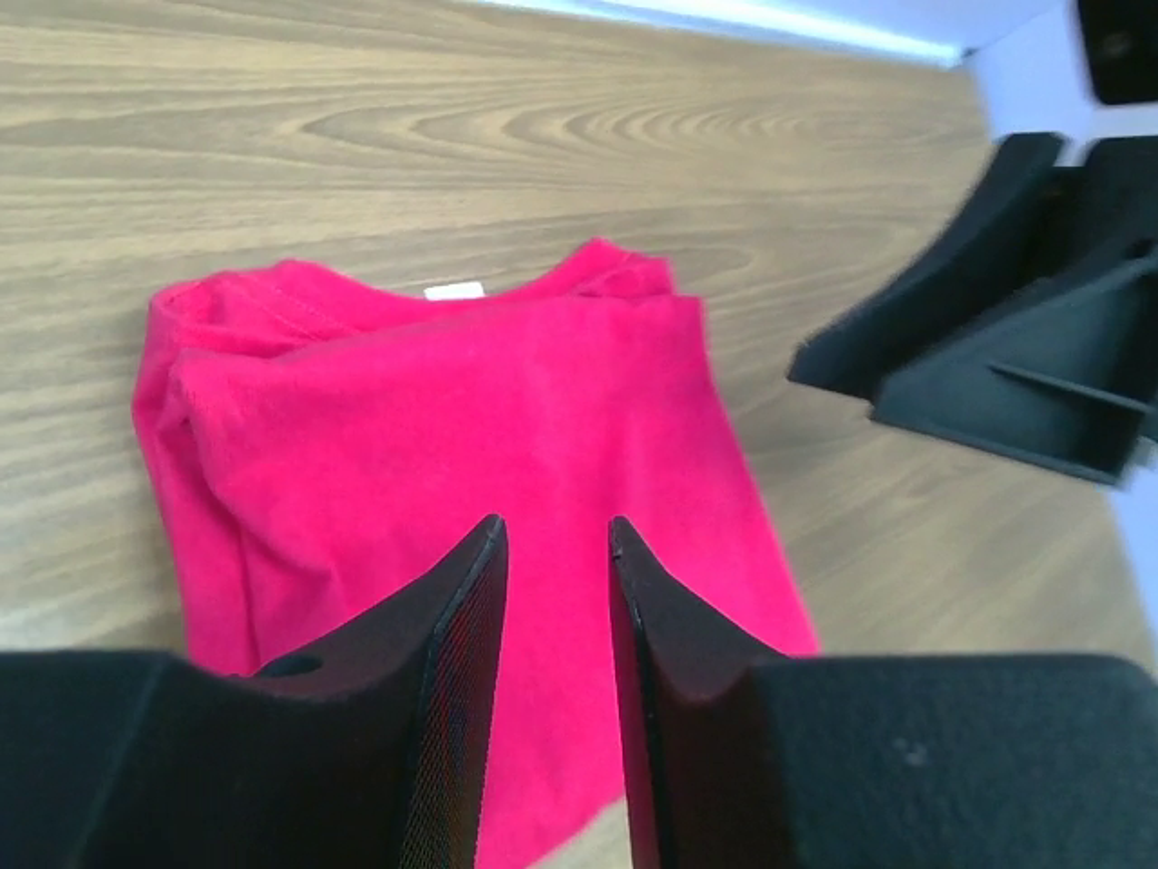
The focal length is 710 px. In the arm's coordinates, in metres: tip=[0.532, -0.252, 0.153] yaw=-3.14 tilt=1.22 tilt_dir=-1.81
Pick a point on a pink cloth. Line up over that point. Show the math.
Pink cloth: pixel (332, 424)
Going straight down, the gripper lands at: (385, 574)
Error right in the image ~ -0.022 m
Error up in the image ~ 0.050 m
Image right, in the arm's axes = (cos(yaw), sin(yaw)) = (cos(-3.14), sin(-3.14)) = (-1.000, -0.002)
Image up, in the arm's axes = (-sin(yaw), cos(yaw)) = (0.002, -1.000)
Move = error right * image right + error up * image up = -0.022 * (-1.000, -0.002) + 0.050 * (0.002, -1.000) = (0.022, -0.050) m
Target = tip + move = (0.532, -0.252) + (0.022, -0.050) = (0.554, -0.302) m
Distance to move = sqrt(0.022**2 + (-0.050)**2) = 0.055 m
Lined up already (within 0.02 m)? 0.055 >= 0.02, so no
